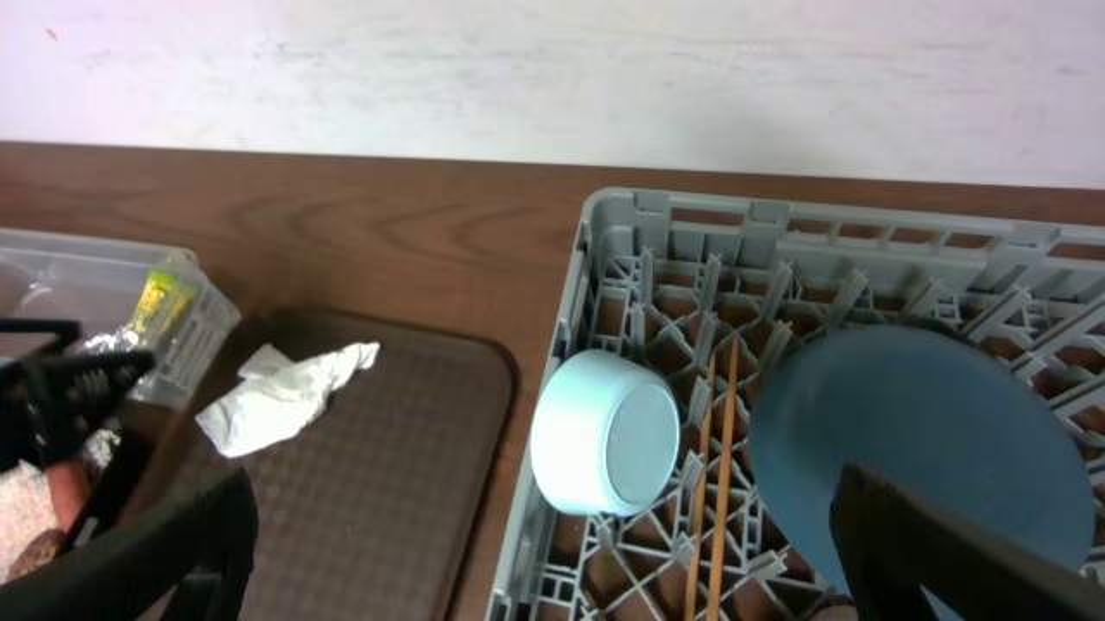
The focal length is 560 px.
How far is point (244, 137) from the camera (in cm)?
70.2
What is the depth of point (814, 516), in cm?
33.5
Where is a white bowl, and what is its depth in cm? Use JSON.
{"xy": [605, 433], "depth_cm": 35.2}
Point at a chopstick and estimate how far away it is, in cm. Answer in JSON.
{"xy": [708, 416], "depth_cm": 45.2}
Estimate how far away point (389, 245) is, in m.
0.614
